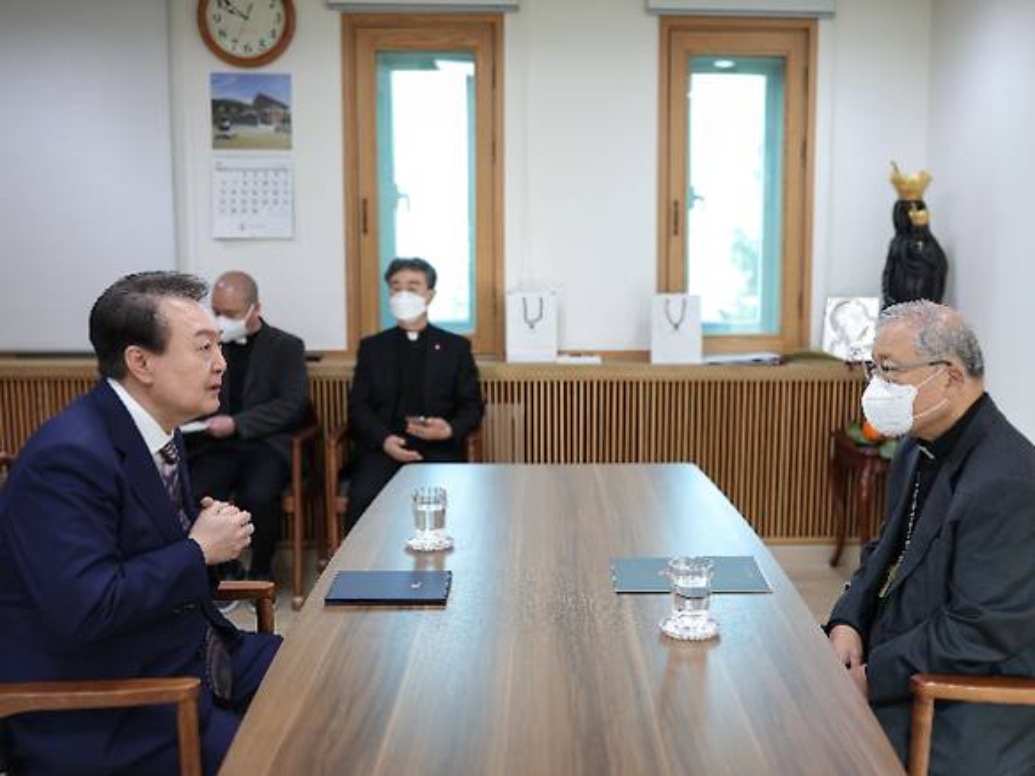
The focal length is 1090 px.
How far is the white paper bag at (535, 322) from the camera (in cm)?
524.2
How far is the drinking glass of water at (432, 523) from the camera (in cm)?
262.3
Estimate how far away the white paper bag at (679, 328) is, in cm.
524.6
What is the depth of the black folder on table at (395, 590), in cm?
222.1
